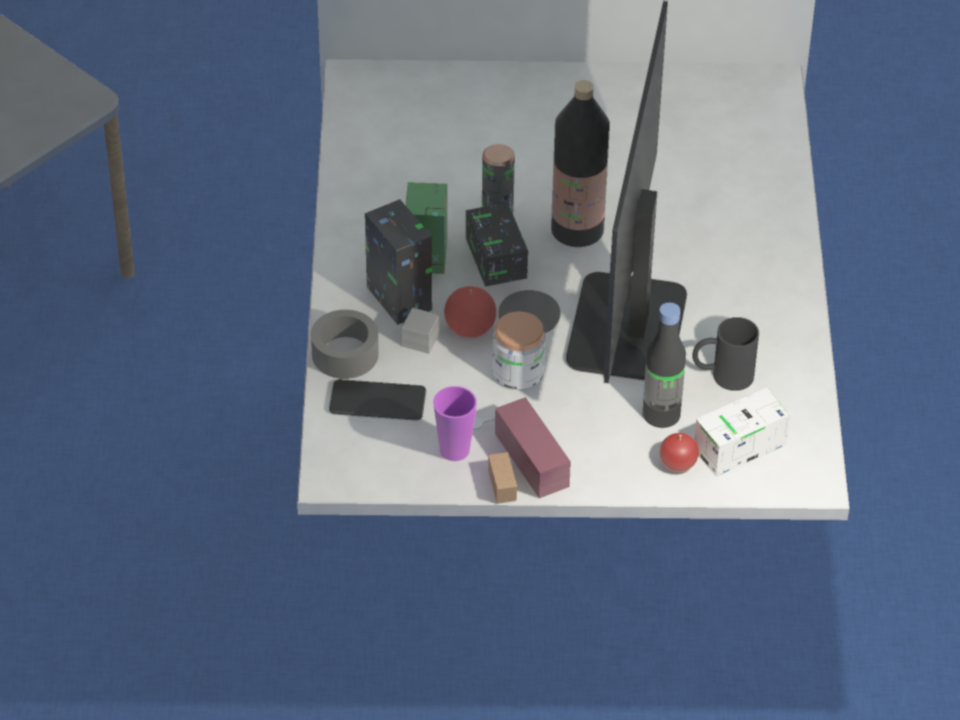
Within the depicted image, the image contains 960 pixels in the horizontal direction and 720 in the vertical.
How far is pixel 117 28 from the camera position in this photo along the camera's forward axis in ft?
20.909

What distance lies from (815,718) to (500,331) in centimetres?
106.8

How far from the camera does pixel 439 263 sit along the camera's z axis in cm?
470.5

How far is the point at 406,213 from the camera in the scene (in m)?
4.579

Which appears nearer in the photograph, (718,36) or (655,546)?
(718,36)

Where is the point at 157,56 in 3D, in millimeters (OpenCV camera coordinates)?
(-699, -658, 6310)

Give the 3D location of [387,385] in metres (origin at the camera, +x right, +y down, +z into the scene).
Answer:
(-0.144, 0.040, 4.542)

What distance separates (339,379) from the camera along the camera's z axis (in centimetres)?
455.0

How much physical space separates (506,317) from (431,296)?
0.176m

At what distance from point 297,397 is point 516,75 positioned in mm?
901

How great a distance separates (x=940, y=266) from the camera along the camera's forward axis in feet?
19.315

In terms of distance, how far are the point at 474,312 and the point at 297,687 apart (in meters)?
0.925

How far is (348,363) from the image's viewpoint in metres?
4.537

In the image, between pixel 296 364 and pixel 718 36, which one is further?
pixel 296 364

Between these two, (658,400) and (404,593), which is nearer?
(658,400)

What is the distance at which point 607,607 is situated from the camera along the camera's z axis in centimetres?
527.6

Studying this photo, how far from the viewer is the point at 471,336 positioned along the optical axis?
4.599 m
